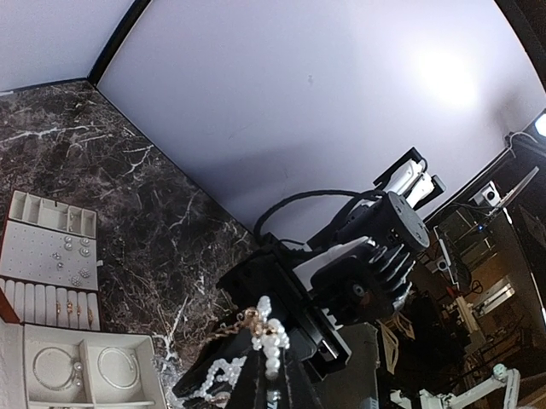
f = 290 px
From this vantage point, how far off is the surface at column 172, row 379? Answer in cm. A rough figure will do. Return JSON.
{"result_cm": 37}
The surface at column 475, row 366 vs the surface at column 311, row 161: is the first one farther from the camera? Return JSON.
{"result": true}
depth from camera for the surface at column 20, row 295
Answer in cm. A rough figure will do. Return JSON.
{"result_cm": 26}
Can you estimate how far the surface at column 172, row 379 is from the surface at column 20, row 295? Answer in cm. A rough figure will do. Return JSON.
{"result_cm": 25}
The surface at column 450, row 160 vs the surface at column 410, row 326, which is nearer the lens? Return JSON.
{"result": "surface at column 450, row 160"}
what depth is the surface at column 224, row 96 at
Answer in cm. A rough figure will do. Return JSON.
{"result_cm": 72}
